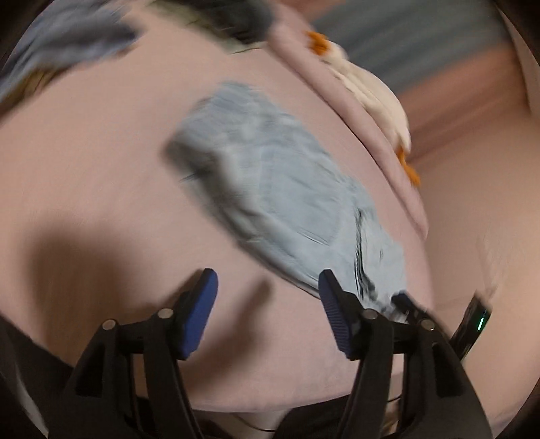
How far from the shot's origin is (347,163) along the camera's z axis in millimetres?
403

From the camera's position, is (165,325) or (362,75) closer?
(165,325)

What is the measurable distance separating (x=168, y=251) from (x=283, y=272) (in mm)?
93

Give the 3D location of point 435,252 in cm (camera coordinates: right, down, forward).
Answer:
(108.0, 20.7, 100.5)

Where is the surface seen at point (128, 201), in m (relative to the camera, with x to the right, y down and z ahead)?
(-0.090, -0.013, 0.108)

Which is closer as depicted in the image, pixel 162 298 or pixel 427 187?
pixel 162 298

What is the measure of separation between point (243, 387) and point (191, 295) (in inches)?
3.35

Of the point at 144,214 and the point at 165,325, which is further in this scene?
the point at 144,214

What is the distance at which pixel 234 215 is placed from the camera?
149 millimetres

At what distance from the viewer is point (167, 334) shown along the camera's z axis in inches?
2.49

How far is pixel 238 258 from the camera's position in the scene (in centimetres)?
15.1

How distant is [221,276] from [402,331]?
0.378 ft

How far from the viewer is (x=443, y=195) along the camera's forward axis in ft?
3.551

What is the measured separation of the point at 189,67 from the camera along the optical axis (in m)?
0.191

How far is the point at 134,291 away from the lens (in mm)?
93

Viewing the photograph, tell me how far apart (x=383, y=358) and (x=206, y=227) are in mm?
131

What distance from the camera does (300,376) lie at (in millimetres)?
142

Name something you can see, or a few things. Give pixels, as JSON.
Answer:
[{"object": "pants", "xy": [280, 189]}]
